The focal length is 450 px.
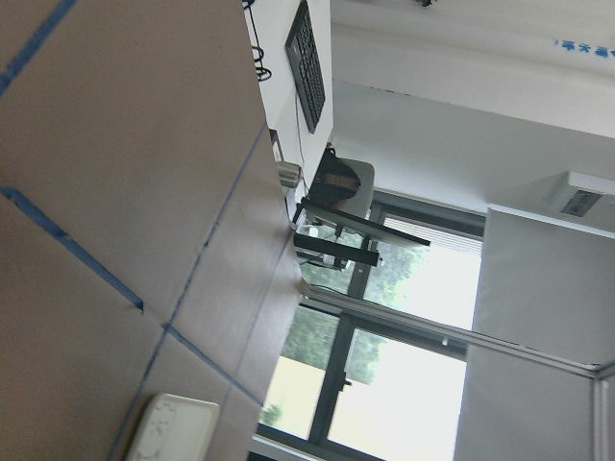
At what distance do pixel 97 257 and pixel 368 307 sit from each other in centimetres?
106.6

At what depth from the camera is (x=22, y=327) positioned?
38.3cm

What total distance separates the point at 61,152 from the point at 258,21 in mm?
597

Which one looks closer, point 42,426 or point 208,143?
point 42,426

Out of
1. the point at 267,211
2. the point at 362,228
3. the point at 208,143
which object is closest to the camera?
the point at 208,143

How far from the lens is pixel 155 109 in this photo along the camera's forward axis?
1.597ft

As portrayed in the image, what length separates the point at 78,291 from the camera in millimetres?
440

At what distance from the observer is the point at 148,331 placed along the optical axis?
0.592m

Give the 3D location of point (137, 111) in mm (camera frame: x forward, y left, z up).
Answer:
(459, 175, 125)

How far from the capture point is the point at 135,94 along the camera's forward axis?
1.475 feet

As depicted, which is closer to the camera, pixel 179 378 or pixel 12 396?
pixel 12 396

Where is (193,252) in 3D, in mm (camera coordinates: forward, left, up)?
(664, 170, -28)

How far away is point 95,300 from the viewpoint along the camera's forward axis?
46.9 cm

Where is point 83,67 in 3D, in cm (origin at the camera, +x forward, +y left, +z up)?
(37.6, 19.0, 14.0)

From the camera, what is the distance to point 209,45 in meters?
0.562

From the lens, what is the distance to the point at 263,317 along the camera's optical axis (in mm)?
1118

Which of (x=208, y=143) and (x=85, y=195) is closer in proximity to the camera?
(x=85, y=195)

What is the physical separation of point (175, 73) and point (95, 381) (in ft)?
1.183

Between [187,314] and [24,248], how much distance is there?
35.5cm

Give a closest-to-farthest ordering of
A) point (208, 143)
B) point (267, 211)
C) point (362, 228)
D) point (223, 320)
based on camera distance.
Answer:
1. point (208, 143)
2. point (223, 320)
3. point (267, 211)
4. point (362, 228)

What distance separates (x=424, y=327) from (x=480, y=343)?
0.172 meters

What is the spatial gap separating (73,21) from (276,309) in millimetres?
959

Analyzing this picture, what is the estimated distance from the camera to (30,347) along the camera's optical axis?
0.397 m
